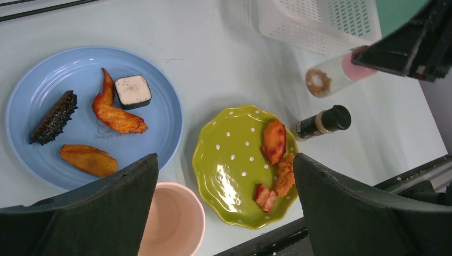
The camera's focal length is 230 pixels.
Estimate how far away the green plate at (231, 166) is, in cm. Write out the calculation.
Actual span ≈ 19.0 cm
Opposite edges: (225, 108), (257, 228)
Span in the image = √((257 - 225)² + (228 - 108)²) = 124 px
Depth = focal length · actual span / span in the image = 230 · 19.0 / 124 = 35.2 cm
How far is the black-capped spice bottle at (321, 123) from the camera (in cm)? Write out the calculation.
Actual span ≈ 3.4 cm
Opposite edges: (318, 113), (324, 133)
Span in the image = √((324 - 318)² + (133 - 113)²) = 21 px
Depth = focal length · actual span / span in the image = 230 · 3.4 / 21 = 37.2 cm
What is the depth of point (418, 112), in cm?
63.9
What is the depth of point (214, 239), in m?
0.34
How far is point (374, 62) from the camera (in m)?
0.32
